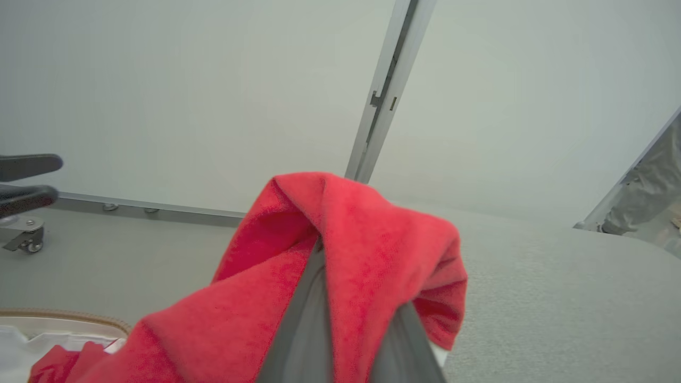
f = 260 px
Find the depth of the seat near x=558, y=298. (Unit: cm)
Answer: 34.8 centimetres
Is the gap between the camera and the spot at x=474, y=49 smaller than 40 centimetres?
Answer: nope
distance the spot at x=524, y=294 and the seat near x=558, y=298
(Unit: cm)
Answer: 5.8 centimetres
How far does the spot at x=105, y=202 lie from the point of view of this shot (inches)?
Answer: 26.8 inches
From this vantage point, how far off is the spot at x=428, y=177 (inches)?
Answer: 30.6 inches
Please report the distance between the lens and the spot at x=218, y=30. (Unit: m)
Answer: 0.512 metres
